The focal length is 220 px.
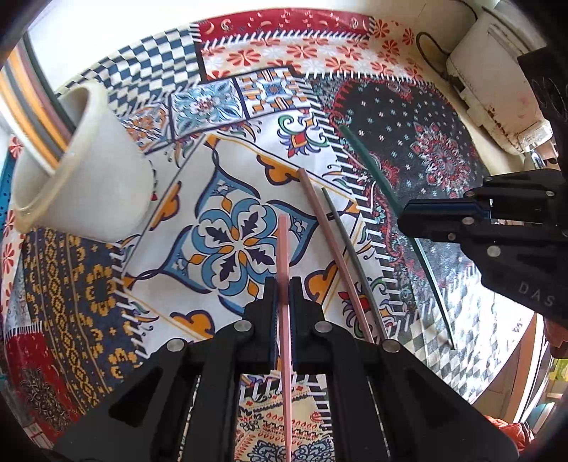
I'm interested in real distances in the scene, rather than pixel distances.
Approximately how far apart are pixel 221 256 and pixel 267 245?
33 millimetres

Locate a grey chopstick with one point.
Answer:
[351,256]

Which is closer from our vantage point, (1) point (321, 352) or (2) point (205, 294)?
(1) point (321, 352)

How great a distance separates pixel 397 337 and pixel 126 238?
23.2cm

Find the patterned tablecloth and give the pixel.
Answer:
(231, 199)

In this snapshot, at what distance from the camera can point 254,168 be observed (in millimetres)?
163

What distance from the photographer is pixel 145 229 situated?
143 millimetres

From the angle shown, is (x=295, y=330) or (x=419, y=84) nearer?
(x=295, y=330)

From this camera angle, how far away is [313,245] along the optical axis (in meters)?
0.16

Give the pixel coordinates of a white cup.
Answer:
(82, 178)

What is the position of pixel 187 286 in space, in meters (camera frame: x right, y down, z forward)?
(-0.068, 0.040, 0.139)

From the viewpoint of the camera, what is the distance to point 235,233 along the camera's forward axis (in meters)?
0.15

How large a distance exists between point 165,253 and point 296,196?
107 millimetres

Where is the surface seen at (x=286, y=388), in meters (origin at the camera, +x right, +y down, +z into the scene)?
(0.001, 0.101, 0.112)

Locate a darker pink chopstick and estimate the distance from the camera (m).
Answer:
(330,242), 0.154 m

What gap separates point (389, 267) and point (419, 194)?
0.08m

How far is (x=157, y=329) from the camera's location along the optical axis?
128 mm

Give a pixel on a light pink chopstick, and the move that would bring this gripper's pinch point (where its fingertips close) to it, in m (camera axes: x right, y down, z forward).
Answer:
(283,249), offset (0.000, -0.023, 0.000)

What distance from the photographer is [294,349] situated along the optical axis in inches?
2.80

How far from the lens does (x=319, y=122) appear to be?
181 millimetres

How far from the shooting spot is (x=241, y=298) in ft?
0.47

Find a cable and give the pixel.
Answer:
(419, 46)
